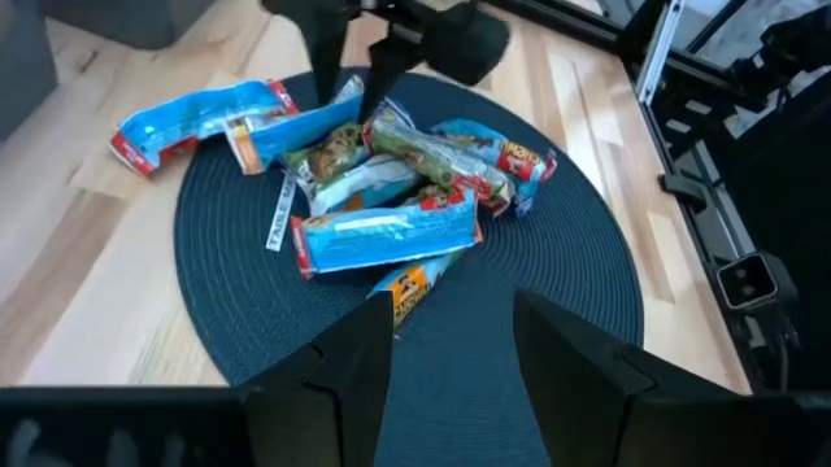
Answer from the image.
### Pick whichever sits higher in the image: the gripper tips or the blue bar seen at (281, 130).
the blue bar seen at (281, 130)

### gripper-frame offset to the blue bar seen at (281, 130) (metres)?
left: 0.110, up: 0.025 and forward: 0.213

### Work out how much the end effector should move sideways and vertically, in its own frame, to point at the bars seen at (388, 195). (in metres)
left: 0.033 and down: 0.021

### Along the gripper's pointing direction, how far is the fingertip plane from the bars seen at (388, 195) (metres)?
0.208

